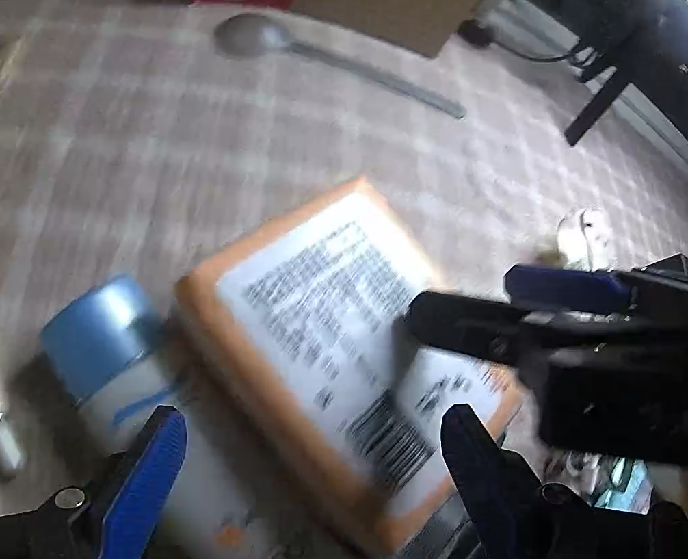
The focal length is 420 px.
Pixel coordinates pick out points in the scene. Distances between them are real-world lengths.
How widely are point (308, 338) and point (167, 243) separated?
7.2cm

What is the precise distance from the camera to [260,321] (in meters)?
0.126

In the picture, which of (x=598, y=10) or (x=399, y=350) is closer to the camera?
(x=399, y=350)

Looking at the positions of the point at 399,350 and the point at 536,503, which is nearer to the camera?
the point at 536,503

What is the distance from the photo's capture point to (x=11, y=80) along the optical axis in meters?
0.140

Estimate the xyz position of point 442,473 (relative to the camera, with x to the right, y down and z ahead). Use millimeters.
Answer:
(37, 70, 139)

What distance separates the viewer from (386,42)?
9.72 inches

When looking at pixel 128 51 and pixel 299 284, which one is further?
pixel 128 51

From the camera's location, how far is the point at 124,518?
66 millimetres

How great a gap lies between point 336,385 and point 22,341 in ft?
0.385

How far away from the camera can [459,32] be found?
29.0 centimetres

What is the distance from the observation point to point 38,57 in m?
0.149

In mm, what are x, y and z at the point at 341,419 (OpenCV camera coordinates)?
(0, 44, 128)

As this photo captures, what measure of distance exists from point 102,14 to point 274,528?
262mm

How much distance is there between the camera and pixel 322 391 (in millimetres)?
128

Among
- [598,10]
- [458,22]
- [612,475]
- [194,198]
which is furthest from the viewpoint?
[598,10]

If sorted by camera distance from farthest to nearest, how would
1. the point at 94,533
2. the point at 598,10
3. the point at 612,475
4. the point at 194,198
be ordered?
the point at 598,10 → the point at 612,475 → the point at 194,198 → the point at 94,533

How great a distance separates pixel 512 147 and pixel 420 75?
81mm

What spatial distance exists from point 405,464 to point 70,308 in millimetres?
124

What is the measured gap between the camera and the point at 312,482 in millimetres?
124

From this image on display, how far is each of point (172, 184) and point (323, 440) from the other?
11.8cm

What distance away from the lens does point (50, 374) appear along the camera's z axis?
0.404 feet

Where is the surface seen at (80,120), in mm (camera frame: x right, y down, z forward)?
(-117, -73, 152)
